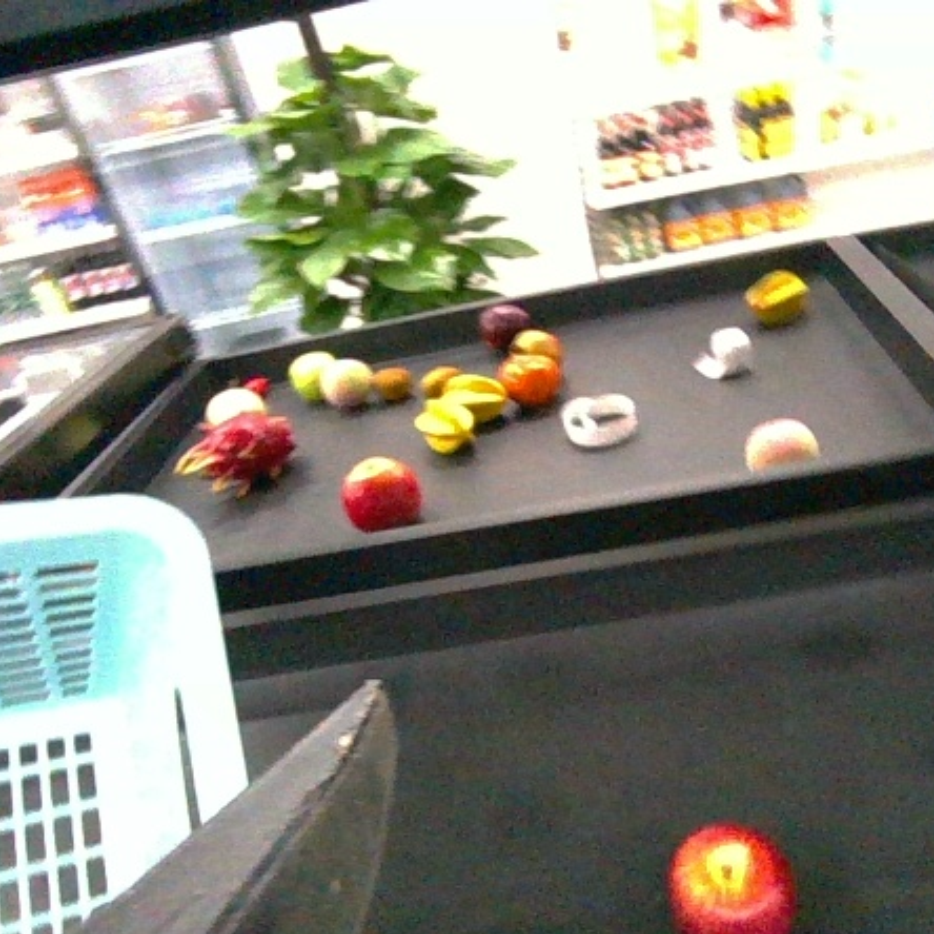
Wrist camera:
Across, is the tape roll near <598, 423> bigger than 20 cm?
Answer:
no
In terms of distance to the camera, which is greater: the tape roll near <598, 423> or the red apple near <733, 888>?
Answer:
tape roll
